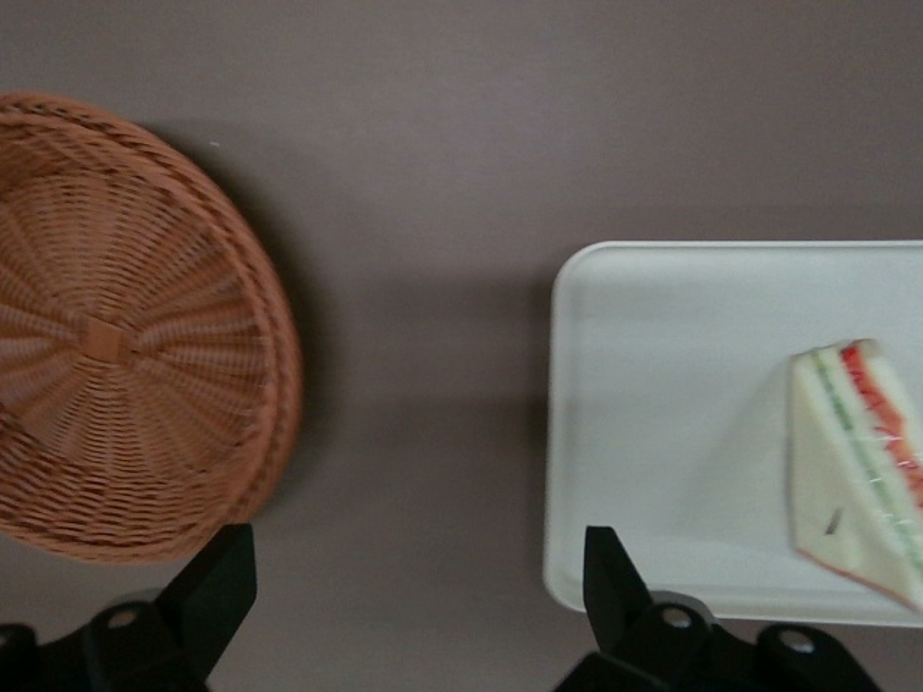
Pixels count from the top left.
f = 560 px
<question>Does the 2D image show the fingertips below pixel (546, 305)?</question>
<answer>yes</answer>
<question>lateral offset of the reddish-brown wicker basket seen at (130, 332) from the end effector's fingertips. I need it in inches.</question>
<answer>left 8.2 inches</answer>
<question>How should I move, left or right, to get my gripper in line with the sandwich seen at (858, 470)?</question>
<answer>right</answer>
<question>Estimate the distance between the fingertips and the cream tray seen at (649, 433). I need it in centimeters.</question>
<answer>24.9 centimeters</answer>
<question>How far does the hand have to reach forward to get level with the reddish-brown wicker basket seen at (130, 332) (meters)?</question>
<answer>0.215 meters</answer>
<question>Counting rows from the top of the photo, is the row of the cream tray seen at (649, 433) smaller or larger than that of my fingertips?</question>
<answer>smaller</answer>
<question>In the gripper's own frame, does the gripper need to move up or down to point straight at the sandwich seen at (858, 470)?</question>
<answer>down</answer>
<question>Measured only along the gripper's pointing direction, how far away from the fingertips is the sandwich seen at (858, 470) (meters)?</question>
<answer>0.142 meters</answer>
